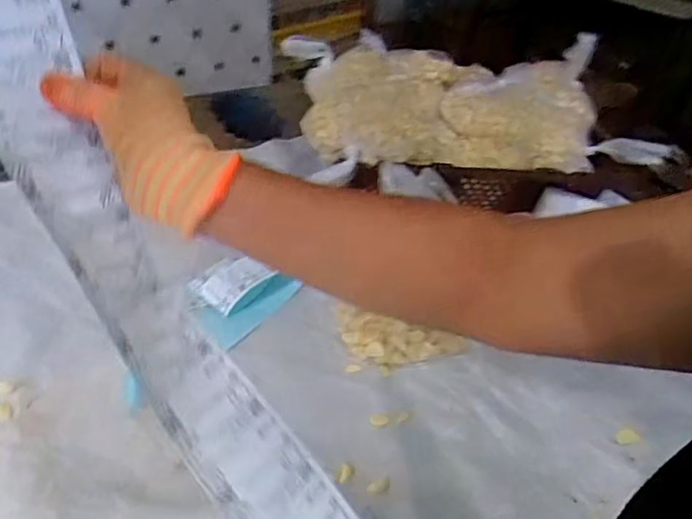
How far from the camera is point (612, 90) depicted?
226.0 cm

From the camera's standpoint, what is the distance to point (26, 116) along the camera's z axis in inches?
13.16

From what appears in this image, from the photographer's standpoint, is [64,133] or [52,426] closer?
[64,133]

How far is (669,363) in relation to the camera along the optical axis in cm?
30.7

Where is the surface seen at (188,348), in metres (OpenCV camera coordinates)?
(-0.101, 0.057, 0.361)

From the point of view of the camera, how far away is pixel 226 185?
0.342 meters

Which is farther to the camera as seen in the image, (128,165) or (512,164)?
(512,164)

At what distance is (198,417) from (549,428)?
17.98 inches

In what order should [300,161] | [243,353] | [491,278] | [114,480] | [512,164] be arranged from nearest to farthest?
[491,278] → [114,480] → [243,353] → [512,164] → [300,161]

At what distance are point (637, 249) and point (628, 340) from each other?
0.169 ft

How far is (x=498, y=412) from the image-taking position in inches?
25.85

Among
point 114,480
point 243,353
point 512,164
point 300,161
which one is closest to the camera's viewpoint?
point 114,480

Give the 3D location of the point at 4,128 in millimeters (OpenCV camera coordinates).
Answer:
(-195, -75, 321)

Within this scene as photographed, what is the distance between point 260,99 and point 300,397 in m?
0.825

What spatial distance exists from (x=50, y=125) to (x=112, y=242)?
0.260 feet

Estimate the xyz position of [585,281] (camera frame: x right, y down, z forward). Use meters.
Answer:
(0.133, 0.012, 0.311)

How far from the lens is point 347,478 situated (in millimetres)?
586

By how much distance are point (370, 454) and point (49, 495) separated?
0.326 m

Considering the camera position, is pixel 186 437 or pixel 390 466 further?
pixel 390 466

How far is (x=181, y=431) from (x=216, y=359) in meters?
0.057

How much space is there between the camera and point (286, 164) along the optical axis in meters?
1.124

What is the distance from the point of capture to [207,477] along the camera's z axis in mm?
321

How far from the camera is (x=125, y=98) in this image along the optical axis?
13.35 inches
